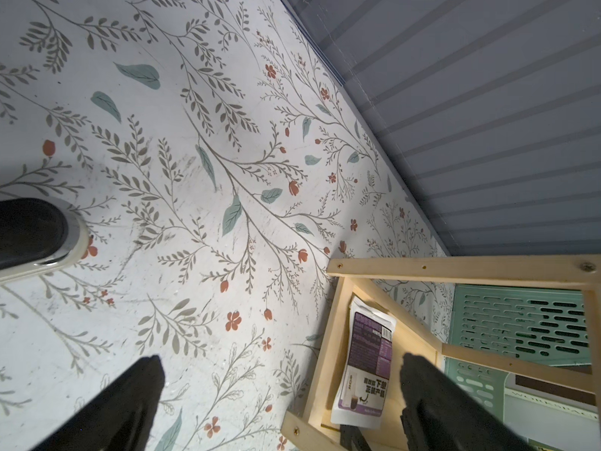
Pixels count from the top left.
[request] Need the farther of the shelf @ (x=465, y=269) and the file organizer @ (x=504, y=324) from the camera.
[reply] I think the file organizer.
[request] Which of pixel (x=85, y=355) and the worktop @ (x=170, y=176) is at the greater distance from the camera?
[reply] The worktop @ (x=170, y=176) is the farther one.
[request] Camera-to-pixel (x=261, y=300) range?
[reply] Somewhere near 25.0 cm.
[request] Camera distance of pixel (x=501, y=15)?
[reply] The depth is 30.0 cm.
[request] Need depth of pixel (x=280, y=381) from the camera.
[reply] Looks like 25.5 cm.
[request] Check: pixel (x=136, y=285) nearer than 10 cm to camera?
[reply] No.
